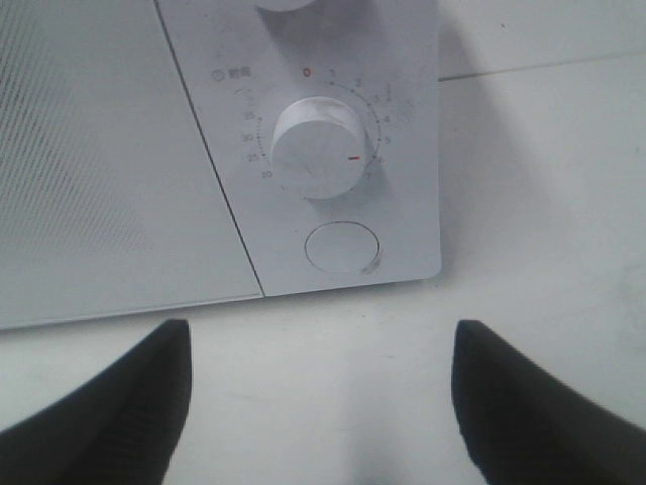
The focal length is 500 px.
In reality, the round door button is 3.6 cm wide.
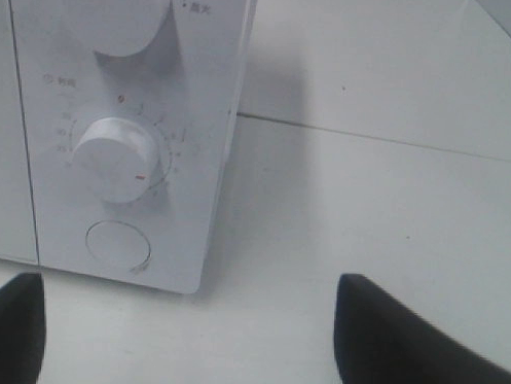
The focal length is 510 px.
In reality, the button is 3.4 cm wide.
